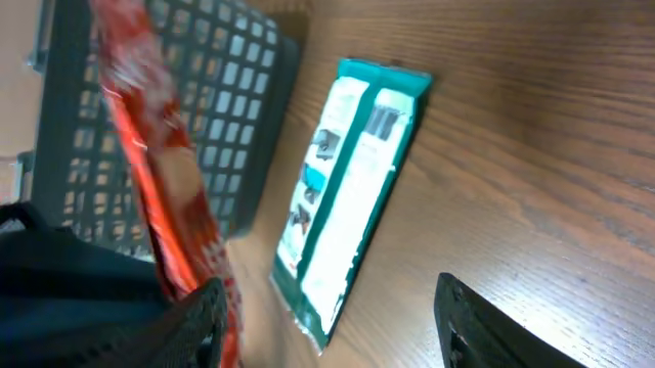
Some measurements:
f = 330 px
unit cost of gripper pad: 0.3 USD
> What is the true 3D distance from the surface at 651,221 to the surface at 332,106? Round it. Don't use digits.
Eleven inches
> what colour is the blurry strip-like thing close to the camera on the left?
It's red with some white specks.
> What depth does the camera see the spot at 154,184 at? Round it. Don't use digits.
Three inches
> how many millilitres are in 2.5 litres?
There are 2500 millilitres in 2.5 litres.
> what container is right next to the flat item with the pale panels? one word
Basket
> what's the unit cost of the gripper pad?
The gripper pad costs 0.3 USD per unit.
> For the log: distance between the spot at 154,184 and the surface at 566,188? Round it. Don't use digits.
Nine inches
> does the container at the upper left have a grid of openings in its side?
Yes, its side is a grid of openings.
